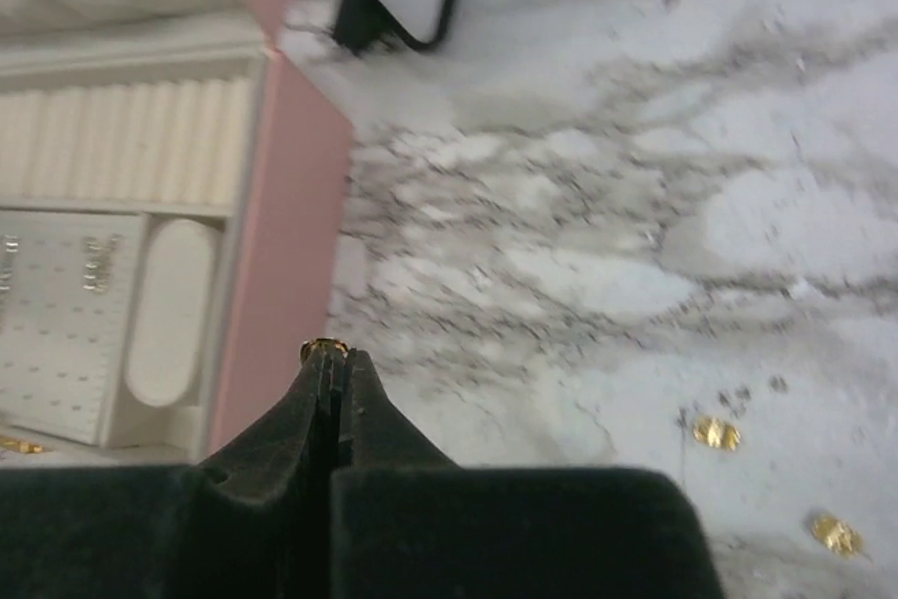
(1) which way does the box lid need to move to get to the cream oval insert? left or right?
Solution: right
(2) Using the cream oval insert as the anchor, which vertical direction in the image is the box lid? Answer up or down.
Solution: up
